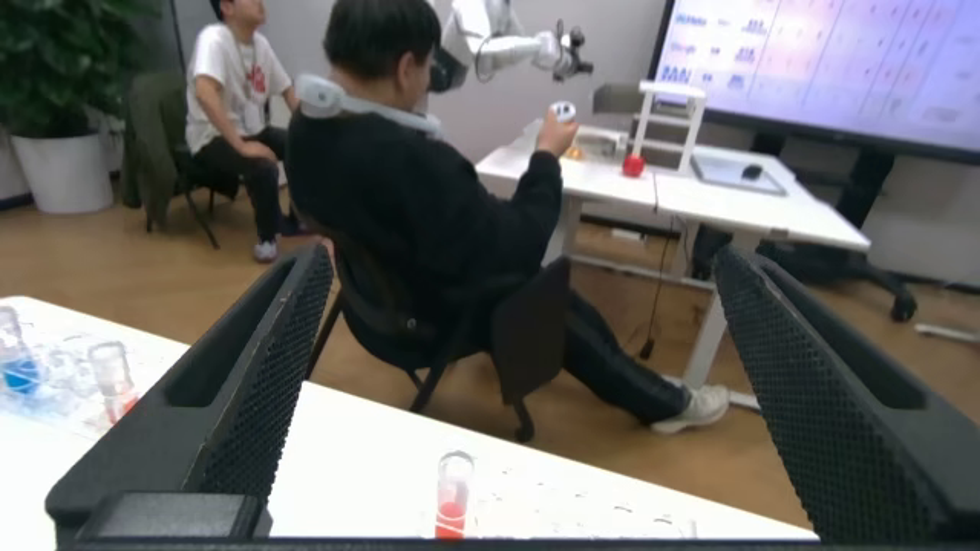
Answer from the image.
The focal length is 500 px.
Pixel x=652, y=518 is 6.9 cm above the tabletop.
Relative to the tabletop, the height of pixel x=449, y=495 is 9.2 cm.
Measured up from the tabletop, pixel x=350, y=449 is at 0.0 cm.
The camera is 45.0 cm above the tabletop.
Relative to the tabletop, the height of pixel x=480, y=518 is 2.1 cm.
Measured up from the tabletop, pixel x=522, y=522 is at 2.0 cm.
